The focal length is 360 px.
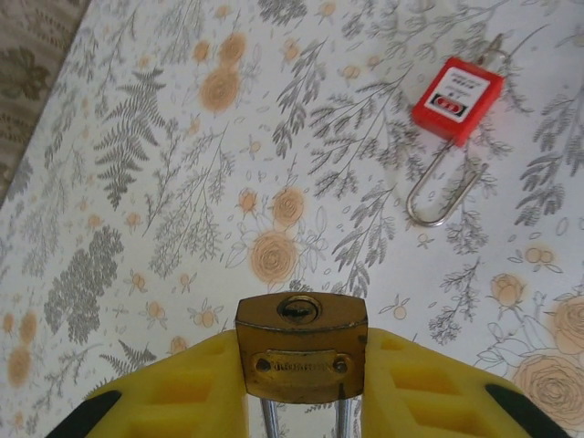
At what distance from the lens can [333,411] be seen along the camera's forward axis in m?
0.242

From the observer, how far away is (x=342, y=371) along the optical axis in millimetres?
78

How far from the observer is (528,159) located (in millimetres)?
223

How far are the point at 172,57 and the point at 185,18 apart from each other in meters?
0.046

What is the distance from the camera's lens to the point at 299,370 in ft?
0.258

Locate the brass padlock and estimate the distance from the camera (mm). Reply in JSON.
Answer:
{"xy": [301, 321], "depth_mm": 78}

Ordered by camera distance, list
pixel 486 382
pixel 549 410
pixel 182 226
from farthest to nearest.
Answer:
pixel 182 226 → pixel 549 410 → pixel 486 382

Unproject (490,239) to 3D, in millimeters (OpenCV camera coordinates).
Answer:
(123, 13, 223)

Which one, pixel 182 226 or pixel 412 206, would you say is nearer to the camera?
pixel 412 206

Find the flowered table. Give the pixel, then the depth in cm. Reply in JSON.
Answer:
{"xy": [137, 137], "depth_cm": 37.5}

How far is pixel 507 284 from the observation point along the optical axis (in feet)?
0.704

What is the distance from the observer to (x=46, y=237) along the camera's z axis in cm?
40.6

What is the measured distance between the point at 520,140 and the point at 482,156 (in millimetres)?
24

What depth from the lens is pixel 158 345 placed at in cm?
31.3

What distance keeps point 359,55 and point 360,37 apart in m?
0.016

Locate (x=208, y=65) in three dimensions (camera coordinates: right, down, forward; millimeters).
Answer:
(-86, -154, 352)

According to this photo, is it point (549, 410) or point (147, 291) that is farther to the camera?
point (147, 291)

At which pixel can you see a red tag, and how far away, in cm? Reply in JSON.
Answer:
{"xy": [456, 99], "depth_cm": 22.8}

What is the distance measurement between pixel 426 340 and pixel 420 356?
0.170m

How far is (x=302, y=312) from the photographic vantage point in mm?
80
